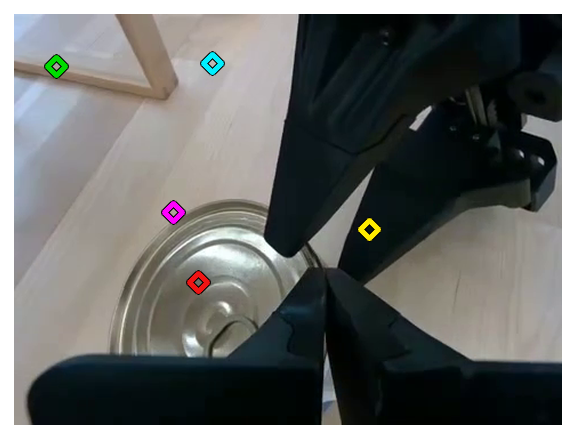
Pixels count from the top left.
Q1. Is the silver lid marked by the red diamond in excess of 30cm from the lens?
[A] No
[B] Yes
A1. A

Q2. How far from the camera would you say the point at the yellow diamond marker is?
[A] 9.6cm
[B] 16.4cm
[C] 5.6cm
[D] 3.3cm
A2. B

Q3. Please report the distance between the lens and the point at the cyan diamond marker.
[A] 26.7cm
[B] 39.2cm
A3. A

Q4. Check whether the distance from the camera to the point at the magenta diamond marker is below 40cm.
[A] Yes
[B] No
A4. A

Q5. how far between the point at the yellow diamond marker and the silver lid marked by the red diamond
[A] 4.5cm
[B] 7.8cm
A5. B

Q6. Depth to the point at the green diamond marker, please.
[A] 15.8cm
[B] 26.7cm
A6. B

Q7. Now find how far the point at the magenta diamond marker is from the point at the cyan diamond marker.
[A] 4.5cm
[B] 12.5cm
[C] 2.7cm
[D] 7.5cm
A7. B

